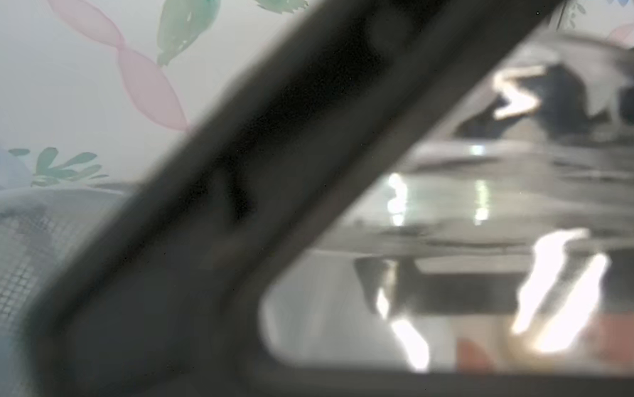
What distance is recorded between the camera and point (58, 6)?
1.443 feet

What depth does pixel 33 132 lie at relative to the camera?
0.482 metres

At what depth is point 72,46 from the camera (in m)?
0.460

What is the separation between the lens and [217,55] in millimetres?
517

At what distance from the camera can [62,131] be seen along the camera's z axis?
493 mm

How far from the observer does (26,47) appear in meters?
0.446

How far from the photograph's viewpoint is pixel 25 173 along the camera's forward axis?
49.7cm
